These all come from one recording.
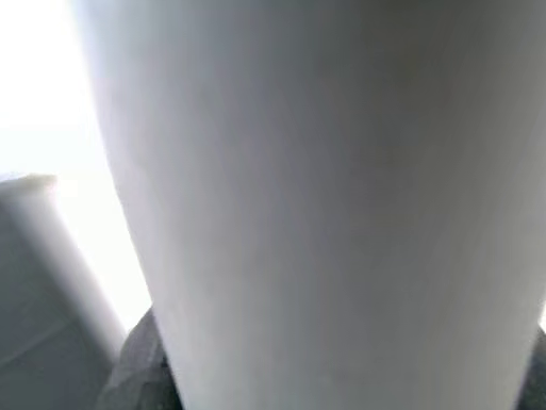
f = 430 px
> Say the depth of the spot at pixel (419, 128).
42 mm
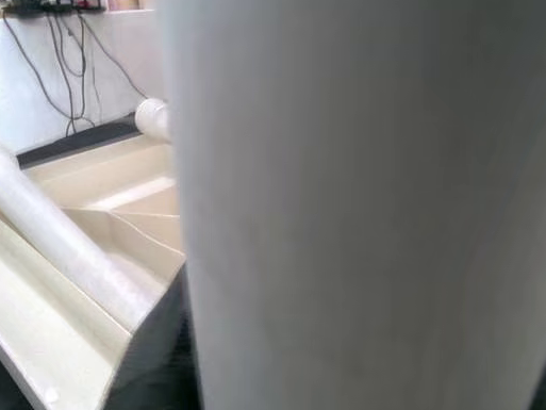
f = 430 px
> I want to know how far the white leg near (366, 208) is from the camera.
51 mm
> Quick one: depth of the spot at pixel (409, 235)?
52 mm
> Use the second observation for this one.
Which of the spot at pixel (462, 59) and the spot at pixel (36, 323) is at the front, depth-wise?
the spot at pixel (462, 59)
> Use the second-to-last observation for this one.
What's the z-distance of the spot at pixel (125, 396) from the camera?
65 mm
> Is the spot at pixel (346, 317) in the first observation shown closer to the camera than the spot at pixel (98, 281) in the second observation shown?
yep
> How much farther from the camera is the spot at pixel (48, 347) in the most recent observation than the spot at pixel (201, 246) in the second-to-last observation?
207 mm
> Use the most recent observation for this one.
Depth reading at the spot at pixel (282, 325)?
58 mm
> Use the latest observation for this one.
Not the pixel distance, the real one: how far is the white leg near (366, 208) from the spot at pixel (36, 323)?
286 mm
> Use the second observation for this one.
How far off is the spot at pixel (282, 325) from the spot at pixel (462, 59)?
39 mm
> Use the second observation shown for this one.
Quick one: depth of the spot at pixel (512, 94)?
47 mm
